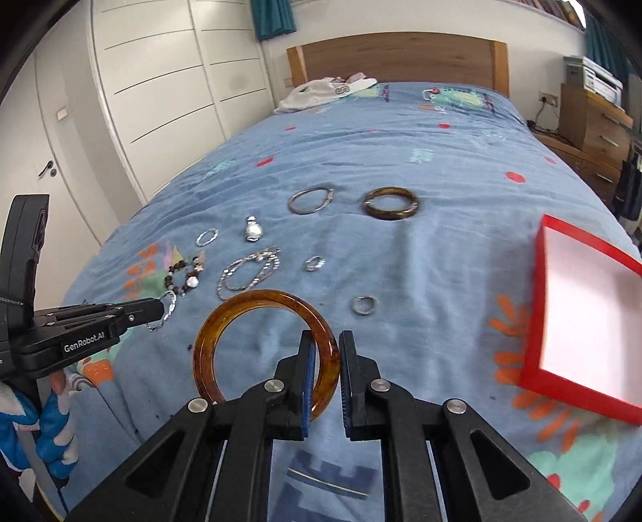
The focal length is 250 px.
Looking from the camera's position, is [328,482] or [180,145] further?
[180,145]

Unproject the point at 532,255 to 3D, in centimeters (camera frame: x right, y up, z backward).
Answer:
(24.3, 2.2, -21.7)

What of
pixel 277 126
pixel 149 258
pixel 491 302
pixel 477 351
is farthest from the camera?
pixel 277 126

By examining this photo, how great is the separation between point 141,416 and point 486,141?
88.6 cm

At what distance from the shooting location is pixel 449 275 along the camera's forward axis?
21.9cm

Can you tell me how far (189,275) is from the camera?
0.297 m

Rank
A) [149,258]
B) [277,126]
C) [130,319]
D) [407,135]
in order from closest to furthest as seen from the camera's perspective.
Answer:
[130,319] → [149,258] → [407,135] → [277,126]

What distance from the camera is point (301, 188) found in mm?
396

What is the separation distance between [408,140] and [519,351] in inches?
21.12

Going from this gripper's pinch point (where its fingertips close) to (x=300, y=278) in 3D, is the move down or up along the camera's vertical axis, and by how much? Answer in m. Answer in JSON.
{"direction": "up", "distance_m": 0.032}

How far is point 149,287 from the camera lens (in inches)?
12.15

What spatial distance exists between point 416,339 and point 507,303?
0.334 ft

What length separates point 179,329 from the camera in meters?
0.244

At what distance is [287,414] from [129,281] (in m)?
0.433

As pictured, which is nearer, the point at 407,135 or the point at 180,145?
the point at 407,135

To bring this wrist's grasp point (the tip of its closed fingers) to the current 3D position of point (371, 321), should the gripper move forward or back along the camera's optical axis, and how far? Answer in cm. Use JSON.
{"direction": "forward", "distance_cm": 7.4}

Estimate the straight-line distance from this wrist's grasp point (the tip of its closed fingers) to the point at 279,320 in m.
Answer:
0.108

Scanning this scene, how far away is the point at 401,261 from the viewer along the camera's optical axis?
0.238m

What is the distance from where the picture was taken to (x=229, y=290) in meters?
0.272

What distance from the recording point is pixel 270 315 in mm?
233

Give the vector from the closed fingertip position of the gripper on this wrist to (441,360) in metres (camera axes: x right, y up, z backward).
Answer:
(0.087, -0.029, -0.037)

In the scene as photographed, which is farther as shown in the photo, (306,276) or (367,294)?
(306,276)

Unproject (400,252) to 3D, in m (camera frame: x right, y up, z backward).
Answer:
(0.075, 0.022, -0.246)

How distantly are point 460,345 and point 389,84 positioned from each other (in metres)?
1.482

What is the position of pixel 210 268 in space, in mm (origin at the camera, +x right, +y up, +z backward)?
(-156, 7, -305)

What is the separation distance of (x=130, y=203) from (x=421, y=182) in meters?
1.385

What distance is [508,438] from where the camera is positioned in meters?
0.112
